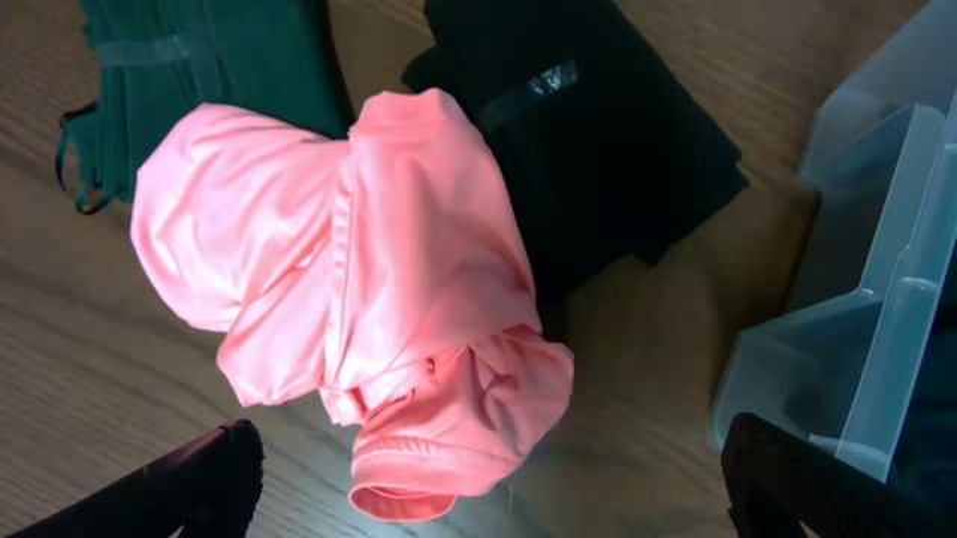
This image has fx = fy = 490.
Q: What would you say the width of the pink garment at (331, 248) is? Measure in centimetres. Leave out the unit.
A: 15.8
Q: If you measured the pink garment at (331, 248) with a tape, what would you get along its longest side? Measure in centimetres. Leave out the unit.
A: 22.6
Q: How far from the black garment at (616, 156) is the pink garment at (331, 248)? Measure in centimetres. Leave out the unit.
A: 15.4
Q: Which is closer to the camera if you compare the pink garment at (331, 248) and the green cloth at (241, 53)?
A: pink garment
